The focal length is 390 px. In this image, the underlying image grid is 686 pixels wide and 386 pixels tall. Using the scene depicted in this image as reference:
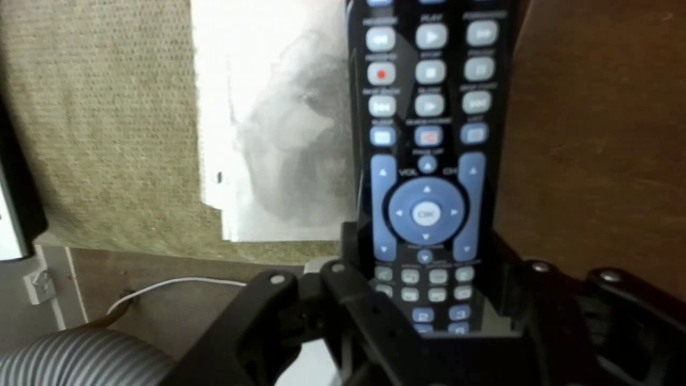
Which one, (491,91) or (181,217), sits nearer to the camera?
(491,91)

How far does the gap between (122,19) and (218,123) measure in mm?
75

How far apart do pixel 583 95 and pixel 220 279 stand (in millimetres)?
1141

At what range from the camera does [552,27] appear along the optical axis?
0.28 m

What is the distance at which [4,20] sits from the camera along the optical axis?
0.713 ft

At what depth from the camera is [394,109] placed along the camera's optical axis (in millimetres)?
120

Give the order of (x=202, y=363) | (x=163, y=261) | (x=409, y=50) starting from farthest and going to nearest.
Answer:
(x=163, y=261) > (x=409, y=50) > (x=202, y=363)

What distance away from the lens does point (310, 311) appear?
4.58 inches

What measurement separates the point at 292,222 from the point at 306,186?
0.02 metres

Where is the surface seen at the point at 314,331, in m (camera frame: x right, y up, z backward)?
(-0.010, -0.041, -0.119)

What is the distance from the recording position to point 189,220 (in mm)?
240

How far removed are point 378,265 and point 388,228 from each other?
0.02 metres

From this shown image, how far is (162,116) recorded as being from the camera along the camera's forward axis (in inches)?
8.29

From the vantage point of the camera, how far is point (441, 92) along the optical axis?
0.386 feet

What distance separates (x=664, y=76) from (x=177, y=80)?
1.027ft

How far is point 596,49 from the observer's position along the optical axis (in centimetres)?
27.4

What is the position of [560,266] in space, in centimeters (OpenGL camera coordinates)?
(17.8, -5.8, -32.6)

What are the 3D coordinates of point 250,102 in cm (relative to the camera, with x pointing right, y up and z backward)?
(-4.7, 4.6, -19.5)

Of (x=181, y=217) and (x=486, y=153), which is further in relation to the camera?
(x=181, y=217)

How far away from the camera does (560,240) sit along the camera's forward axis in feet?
1.05

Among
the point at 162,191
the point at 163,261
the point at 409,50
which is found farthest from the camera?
the point at 163,261

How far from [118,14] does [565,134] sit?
30.0 cm

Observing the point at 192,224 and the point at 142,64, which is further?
the point at 192,224
